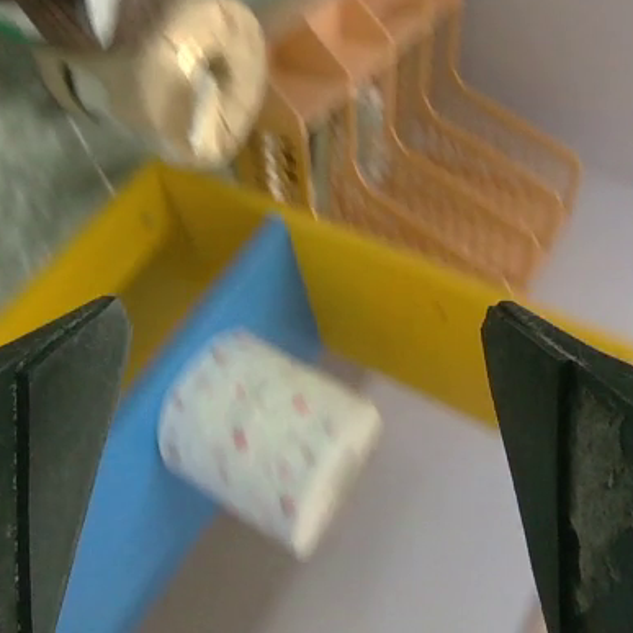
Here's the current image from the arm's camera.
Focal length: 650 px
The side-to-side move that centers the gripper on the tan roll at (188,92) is 7.9 centimetres to the left.
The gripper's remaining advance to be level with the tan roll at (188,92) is 21.9 centimetres.
